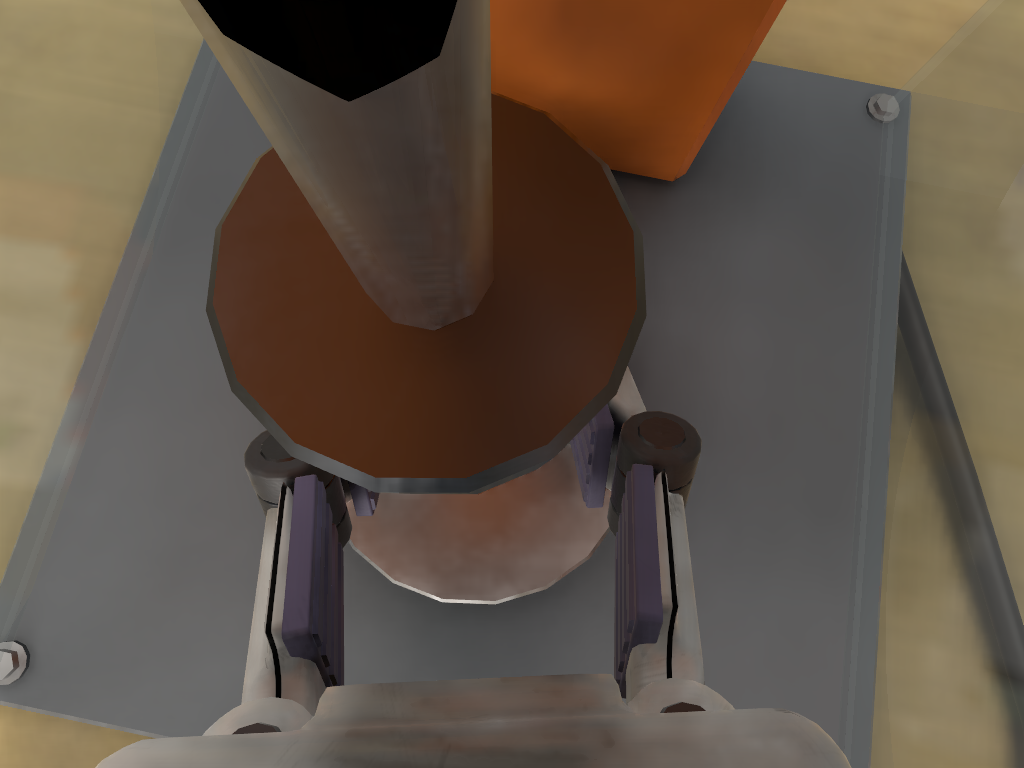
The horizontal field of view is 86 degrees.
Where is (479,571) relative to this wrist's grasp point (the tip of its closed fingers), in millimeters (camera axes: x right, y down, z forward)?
(-1, 49, 11)

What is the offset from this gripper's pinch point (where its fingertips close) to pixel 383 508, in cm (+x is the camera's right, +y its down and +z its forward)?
(-2.7, 3.3, 1.4)

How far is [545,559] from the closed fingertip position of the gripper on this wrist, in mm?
51

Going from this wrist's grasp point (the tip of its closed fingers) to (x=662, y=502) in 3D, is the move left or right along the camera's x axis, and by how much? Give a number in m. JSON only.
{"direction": "right", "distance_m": 0.033}

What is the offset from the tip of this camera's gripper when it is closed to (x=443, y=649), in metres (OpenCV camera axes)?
(-0.012, 0.077, 0.025)

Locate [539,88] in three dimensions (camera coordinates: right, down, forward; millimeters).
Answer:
(8, -85, 160)

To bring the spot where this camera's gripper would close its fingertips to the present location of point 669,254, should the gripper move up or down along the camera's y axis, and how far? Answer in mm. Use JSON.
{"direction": "up", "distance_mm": 45}

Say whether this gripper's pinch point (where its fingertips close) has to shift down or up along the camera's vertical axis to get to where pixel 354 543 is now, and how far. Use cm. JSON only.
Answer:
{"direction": "down", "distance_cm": 4.2}

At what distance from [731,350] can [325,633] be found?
15.0 cm

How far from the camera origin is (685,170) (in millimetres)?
188

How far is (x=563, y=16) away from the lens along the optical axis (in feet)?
0.443

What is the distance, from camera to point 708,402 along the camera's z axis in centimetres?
17.9

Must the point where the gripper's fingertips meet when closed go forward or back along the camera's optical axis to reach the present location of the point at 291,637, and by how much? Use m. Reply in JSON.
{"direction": "back", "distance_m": 0.063}

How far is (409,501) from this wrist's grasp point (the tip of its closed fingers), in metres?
0.040

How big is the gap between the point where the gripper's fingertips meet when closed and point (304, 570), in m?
0.066

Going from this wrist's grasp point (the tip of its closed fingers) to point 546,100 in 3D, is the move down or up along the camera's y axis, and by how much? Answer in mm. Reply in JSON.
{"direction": "up", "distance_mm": 84}

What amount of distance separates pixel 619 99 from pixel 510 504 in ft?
0.388

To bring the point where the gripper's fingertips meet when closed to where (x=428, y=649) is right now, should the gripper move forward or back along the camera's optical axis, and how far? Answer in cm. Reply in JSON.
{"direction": "forward", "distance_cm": 2.5}

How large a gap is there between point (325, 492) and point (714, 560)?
0.404 feet

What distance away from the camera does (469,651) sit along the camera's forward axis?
162mm
